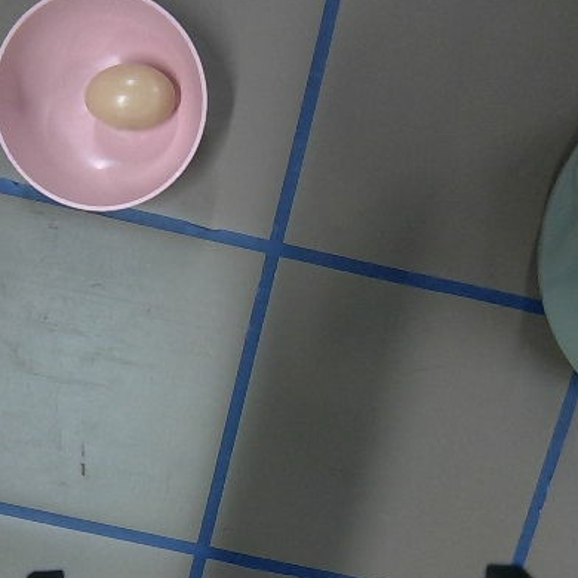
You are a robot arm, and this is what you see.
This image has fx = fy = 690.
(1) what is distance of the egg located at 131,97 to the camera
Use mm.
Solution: about 446 millimetres
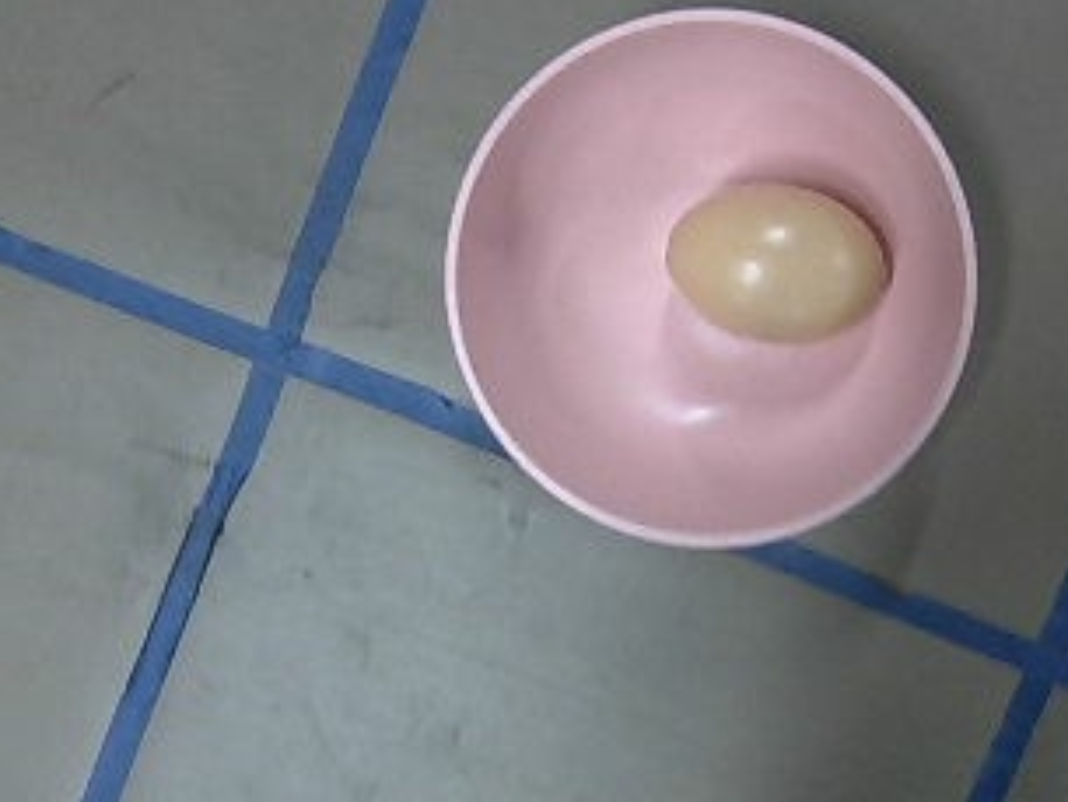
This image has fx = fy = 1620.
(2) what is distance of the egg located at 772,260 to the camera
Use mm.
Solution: about 430 millimetres
